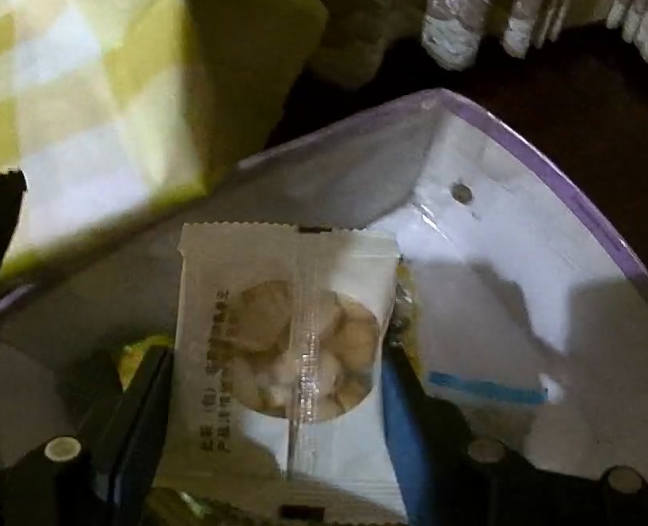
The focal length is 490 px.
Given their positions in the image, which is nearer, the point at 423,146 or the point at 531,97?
the point at 423,146

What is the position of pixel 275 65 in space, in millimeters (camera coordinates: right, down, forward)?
(-43, -183, 425)

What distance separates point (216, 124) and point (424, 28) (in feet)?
2.863

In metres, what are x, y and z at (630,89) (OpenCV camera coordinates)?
(0.918, -0.486, 1.166)

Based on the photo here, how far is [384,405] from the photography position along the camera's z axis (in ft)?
0.349

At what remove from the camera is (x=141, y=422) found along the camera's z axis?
0.086 metres

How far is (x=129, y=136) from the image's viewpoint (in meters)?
0.210

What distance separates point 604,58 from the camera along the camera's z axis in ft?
3.978

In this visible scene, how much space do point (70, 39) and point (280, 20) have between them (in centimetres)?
19.8

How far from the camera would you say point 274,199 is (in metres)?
0.262

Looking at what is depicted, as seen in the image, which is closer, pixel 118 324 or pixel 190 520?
pixel 190 520

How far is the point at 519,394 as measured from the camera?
29.5cm

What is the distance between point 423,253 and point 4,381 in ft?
0.921

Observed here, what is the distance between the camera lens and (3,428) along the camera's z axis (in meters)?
0.183

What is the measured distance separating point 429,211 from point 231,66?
8.40 inches

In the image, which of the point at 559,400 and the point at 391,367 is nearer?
the point at 391,367

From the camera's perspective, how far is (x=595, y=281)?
25.0cm

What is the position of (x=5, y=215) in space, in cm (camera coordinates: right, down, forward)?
(-8.3, -1.2, 10.8)

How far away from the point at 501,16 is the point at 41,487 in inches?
45.17

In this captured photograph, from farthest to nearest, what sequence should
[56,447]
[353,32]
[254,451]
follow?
[353,32], [254,451], [56,447]

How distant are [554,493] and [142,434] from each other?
7.5cm

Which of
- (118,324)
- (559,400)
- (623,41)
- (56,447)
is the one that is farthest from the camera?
(623,41)

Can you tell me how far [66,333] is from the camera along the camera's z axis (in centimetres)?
24.0
